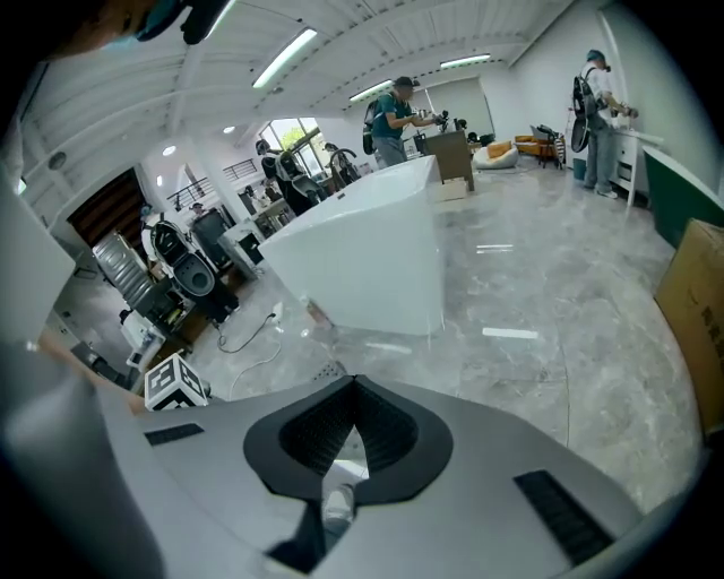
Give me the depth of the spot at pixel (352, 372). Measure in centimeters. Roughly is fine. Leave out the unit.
72
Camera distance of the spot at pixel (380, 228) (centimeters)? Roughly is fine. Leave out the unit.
45
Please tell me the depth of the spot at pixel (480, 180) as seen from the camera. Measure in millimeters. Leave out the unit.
2016
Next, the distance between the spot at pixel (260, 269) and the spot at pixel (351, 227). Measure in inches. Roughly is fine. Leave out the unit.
94
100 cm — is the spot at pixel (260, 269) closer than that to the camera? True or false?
false
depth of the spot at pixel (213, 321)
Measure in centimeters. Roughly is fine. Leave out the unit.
172
